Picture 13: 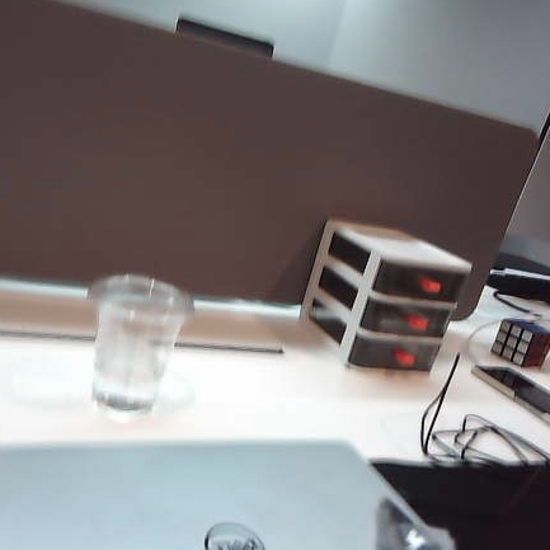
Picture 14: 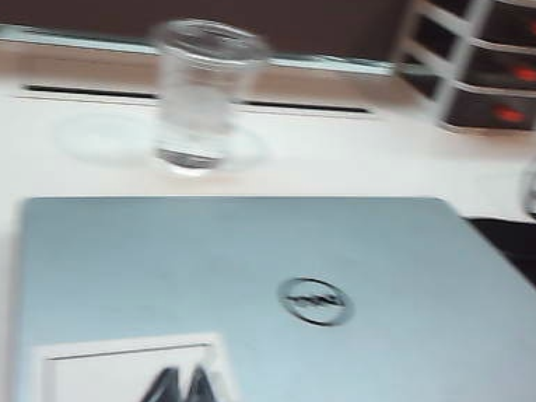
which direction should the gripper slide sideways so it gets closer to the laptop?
right
